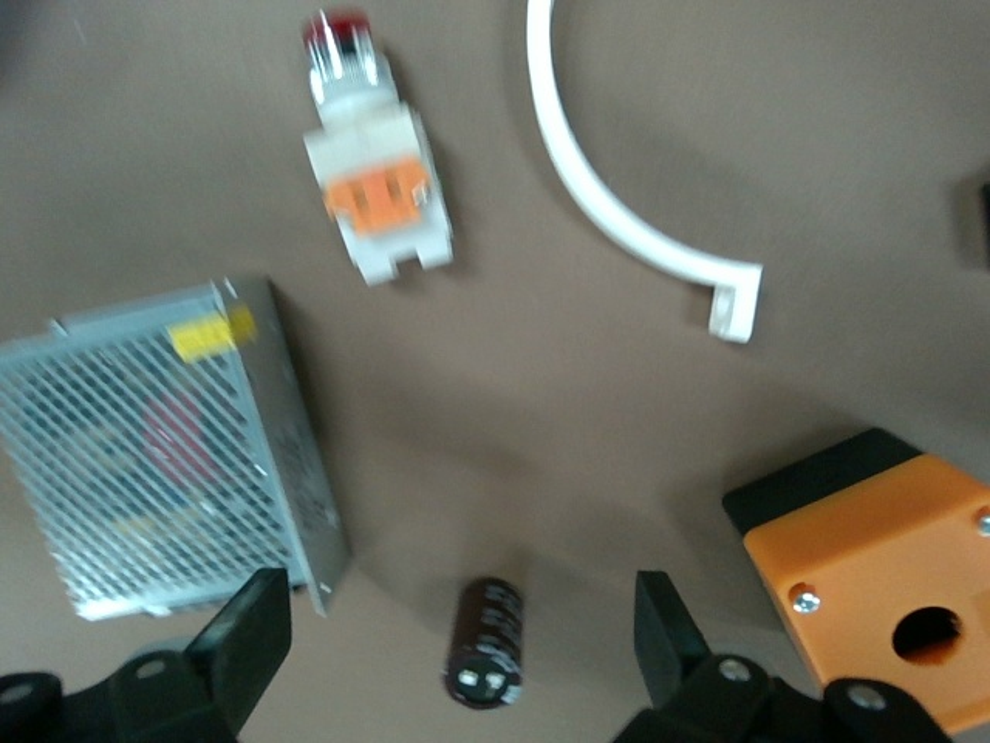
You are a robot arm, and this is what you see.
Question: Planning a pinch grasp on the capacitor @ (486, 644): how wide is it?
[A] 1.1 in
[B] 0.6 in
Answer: A

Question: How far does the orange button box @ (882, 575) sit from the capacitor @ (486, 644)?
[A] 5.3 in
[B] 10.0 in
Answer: A

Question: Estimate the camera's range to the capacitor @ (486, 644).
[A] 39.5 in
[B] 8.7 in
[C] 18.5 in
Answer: B

